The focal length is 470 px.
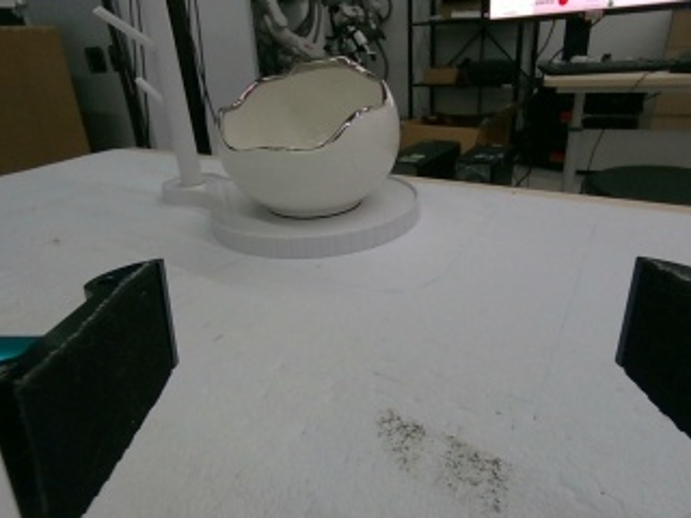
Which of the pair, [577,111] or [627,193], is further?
[577,111]

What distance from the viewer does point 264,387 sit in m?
0.20

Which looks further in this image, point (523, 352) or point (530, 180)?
point (530, 180)

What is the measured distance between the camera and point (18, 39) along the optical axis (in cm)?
168.7

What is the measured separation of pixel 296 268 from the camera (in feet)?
0.99

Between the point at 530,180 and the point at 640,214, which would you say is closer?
the point at 640,214

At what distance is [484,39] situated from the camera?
9.722ft

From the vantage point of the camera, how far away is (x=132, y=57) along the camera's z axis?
1.83 meters

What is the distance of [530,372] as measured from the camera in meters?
0.20

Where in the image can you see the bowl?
(309,139)

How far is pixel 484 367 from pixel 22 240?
1.224 feet

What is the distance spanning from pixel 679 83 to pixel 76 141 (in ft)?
6.86

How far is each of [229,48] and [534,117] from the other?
1.64m

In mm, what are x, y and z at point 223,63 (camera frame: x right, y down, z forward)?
(-599, -959, 2293)

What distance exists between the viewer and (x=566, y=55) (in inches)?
61.18

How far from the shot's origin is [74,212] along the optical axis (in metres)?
0.44

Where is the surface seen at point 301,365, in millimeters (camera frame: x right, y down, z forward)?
(-20, 48, 212)

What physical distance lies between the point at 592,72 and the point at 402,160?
630 millimetres
